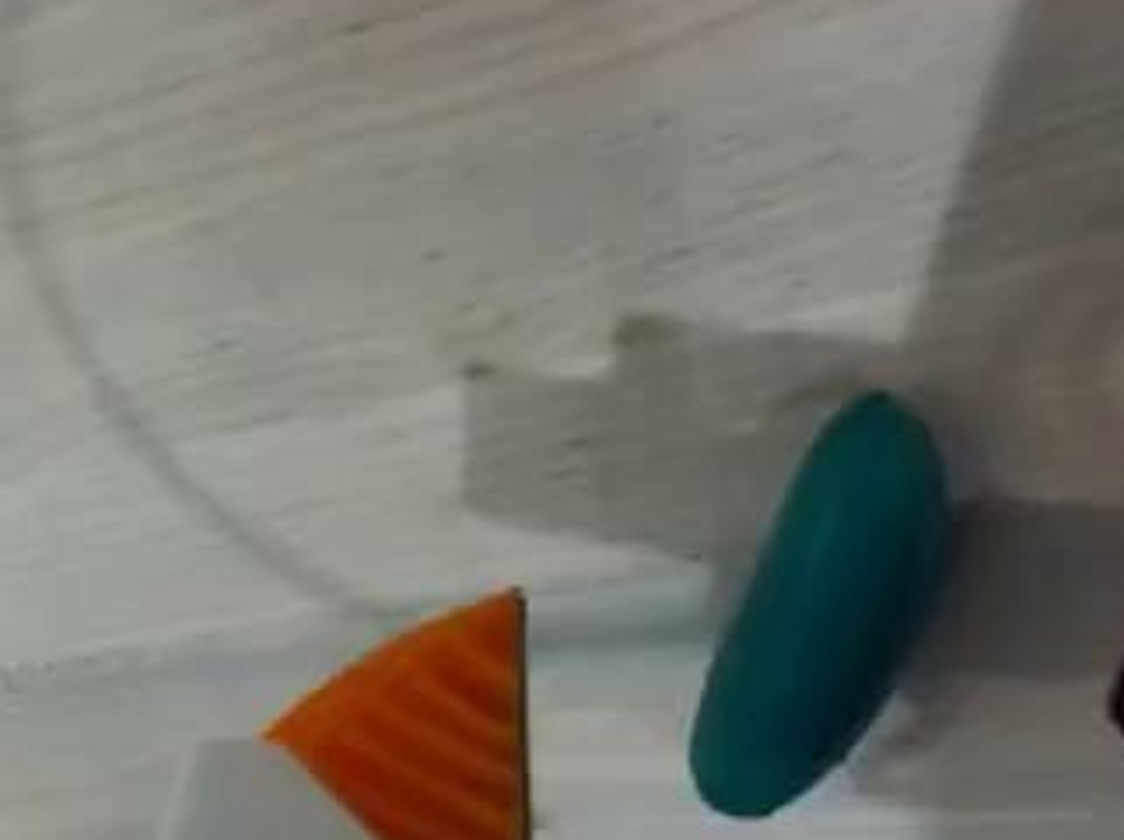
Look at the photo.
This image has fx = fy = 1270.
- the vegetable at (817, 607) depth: 21.4cm
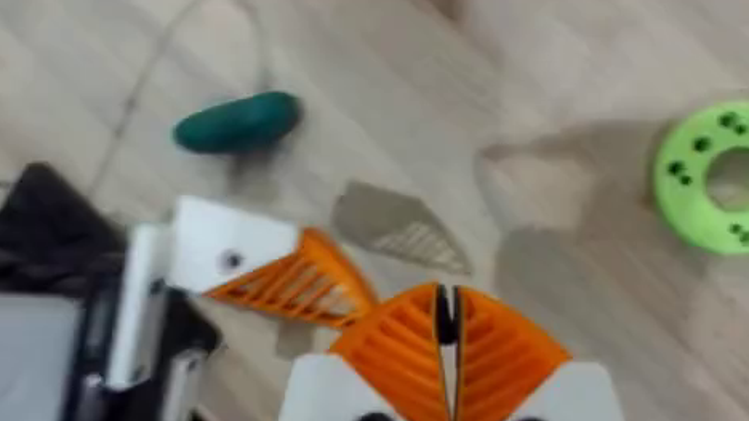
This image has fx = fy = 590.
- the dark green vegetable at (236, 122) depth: 37.8cm
